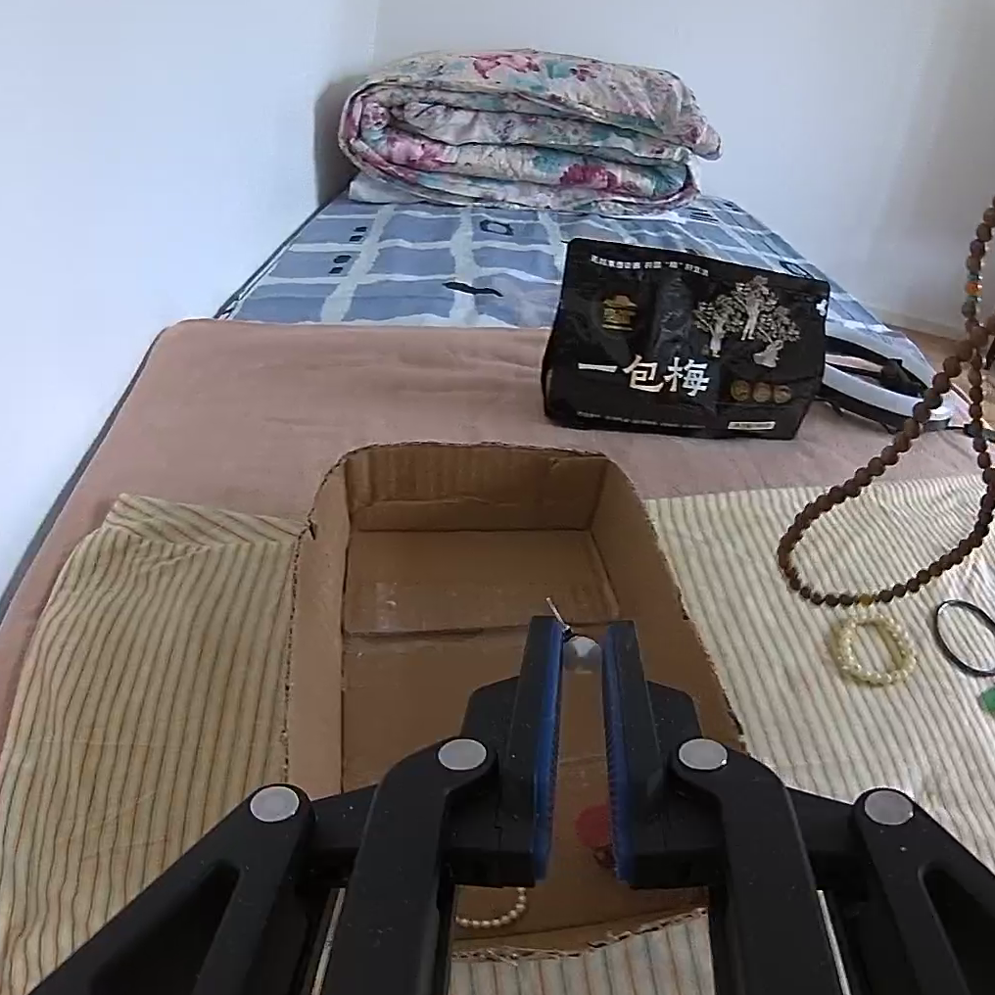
Does the black snack bag seen at (683, 355) measure wider than 30 cm?

nope

The black snack bag seen at (683, 355) is the goal: which vertical direction on screen gets the green pendant seen at (993, 699) there?

up

To move the open cardboard box seen at (320, 609) onto the spot where the green pendant seen at (993, 699) is, which way and how far in camera left/right, up/down and forward/back? (in cm)

right: 40.6, down: 8.6 and forward: 4.9

Look at the green pendant seen at (993, 699): is the black snack bag seen at (683, 355) to its left or its right in the photo?

left

Does moving the black snack bag seen at (683, 355) to where the green pendant seen at (993, 699) is mean moving it farther from the camera or closer to the camera?

closer

